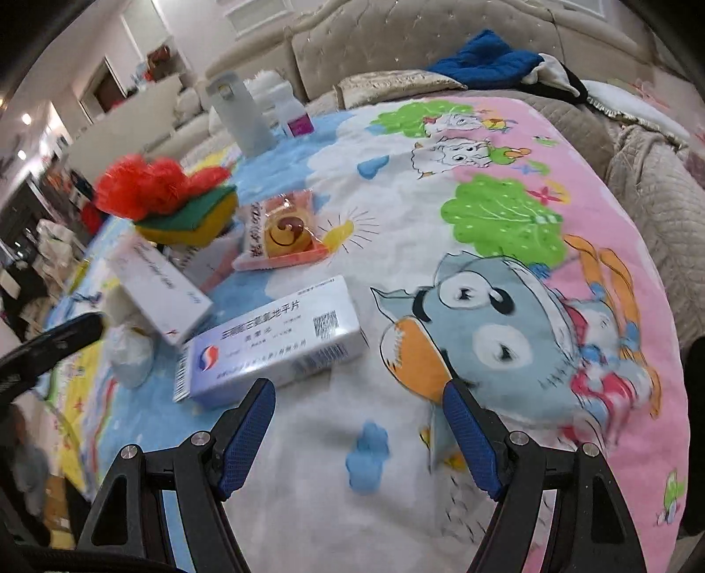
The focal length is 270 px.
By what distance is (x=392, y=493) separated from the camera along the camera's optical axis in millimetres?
99

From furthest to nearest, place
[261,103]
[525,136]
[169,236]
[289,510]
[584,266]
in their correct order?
[261,103] → [525,136] → [169,236] → [584,266] → [289,510]

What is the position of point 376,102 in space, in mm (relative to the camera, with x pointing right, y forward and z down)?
(76, 732, -726)

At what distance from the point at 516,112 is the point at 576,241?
288 millimetres

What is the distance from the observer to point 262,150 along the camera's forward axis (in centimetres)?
37.8

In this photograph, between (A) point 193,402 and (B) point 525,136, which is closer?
(A) point 193,402

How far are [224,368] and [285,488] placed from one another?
0.07 m

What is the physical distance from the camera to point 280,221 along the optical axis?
19.5 centimetres

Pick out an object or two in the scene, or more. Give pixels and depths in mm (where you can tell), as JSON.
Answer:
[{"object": "red mesh scrubber", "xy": [150, 185]}, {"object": "upright grey cylindrical container", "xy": [240, 117], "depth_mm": 326}, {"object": "blue-and-white medicine box", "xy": [273, 340], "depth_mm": 139}, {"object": "long white box", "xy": [158, 291], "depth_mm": 165}, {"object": "green-and-yellow sponge", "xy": [194, 225], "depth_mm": 176}, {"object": "wrapped swirl pastry", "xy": [282, 234], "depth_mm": 190}]

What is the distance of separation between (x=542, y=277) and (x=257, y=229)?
0.20m

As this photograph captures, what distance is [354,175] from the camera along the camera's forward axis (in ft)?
0.76

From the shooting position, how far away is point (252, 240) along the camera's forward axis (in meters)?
0.19

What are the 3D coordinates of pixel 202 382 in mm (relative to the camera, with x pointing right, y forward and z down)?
(-88, 136, 40)

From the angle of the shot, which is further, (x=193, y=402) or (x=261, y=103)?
(x=261, y=103)

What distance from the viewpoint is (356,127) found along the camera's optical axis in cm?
32.5

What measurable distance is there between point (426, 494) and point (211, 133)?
6.799ft

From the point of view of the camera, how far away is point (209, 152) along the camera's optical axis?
1.07 m

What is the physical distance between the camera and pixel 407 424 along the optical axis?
11.5cm
